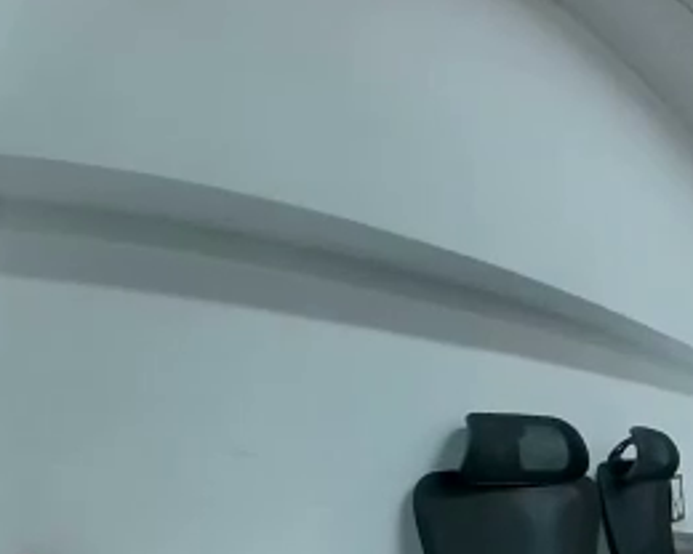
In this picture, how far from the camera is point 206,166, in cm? 70.7 cm
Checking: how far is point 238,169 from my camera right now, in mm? 731 mm
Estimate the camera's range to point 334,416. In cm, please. 81.9 cm
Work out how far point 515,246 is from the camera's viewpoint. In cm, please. 98.8 cm
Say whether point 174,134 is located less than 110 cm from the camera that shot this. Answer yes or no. yes
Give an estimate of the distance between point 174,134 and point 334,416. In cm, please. 63.2 cm
